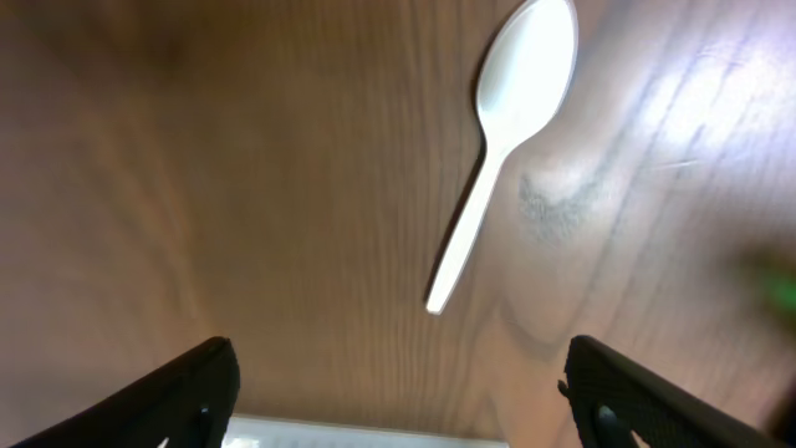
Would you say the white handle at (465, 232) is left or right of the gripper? right
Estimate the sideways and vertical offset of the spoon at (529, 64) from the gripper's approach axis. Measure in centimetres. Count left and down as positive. -5.6, -6.1
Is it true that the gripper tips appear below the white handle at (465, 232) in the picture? yes
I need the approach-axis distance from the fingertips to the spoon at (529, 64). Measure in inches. 4.3
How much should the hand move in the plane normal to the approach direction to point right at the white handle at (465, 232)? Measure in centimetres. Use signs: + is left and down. -3.7, 2.2
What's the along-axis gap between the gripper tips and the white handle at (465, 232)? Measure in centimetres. 12.0
